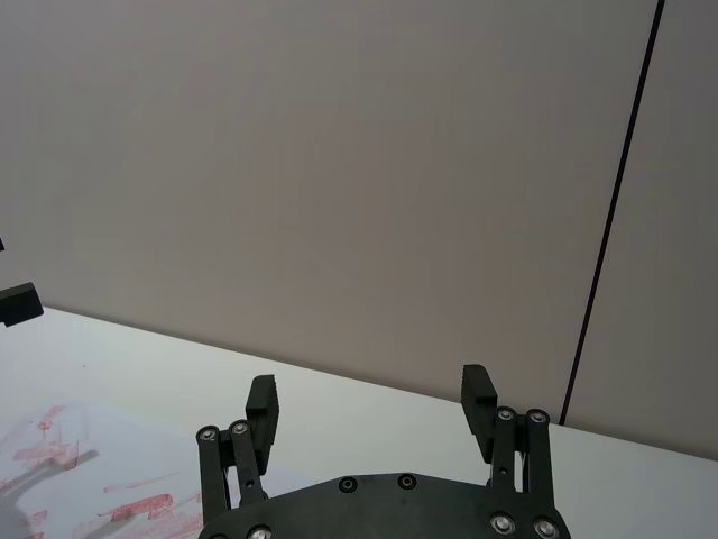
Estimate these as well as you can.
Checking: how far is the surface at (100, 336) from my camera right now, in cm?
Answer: 54.8
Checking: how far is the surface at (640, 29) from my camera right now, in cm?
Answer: 35.3
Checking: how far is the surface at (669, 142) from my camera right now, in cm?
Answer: 37.1
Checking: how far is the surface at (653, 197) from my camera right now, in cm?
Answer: 38.5
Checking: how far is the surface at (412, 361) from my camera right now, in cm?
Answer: 48.7
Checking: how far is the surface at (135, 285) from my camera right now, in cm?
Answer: 56.6
